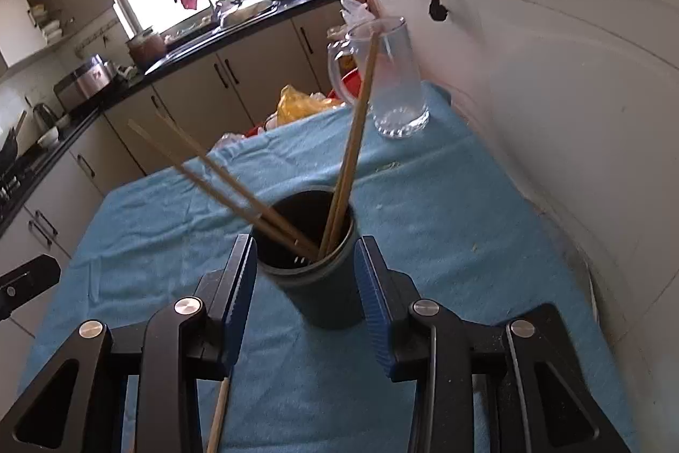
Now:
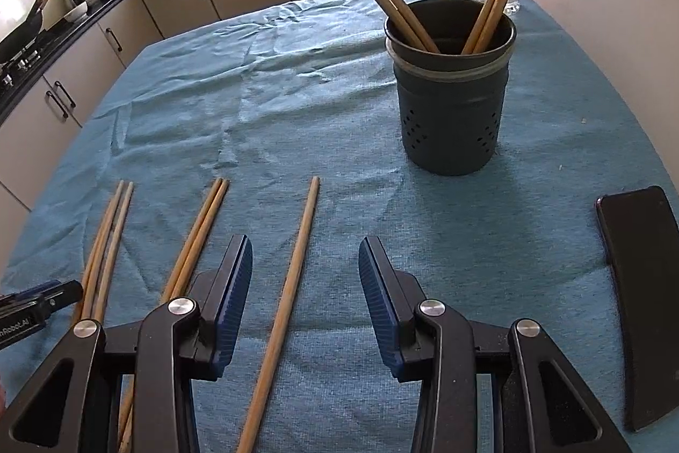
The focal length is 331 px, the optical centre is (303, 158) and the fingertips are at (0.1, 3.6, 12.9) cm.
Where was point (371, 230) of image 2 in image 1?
[273, 378]
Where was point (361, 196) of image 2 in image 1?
[265, 350]
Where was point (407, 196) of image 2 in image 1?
[300, 349]
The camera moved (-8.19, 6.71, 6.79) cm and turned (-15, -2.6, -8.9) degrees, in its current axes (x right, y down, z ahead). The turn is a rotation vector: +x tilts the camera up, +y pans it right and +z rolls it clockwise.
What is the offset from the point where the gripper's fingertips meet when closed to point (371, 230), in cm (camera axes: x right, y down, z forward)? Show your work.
Same point in image 1: (273, 378)
Lens distortion: too large to triangulate
Estimated depth ≈ 20.8 cm
Right of the camera ≈ 4.5 cm
Down from the camera ≈ 4.7 cm
Offset = (right, down, depth) - fingertips = (4.5, 4.7, 20.8) - (0.1, 3.6, 12.9) = (4.4, 1.1, 7.9) cm
If I closed now, would that point be between the fingertips? no
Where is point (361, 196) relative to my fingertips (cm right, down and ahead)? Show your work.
Same point in image 1: (265, 350)
Lens distortion: too large to triangulate
Estimated depth ≈ 22.8 cm
Right of the camera = (x - centre x) * depth / focal length = (361 - 303) * 22.8 / 331 = 4.0 cm
Down from the camera = (y - centre y) * depth / focal length = (196 - 158) * 22.8 / 331 = 2.6 cm
Offset = (right, down, depth) - fingertips = (4.0, 2.6, 22.8) - (0.1, 3.6, 12.9) = (3.9, -1.0, 9.9) cm
If I closed now, would that point be between the fingertips? no
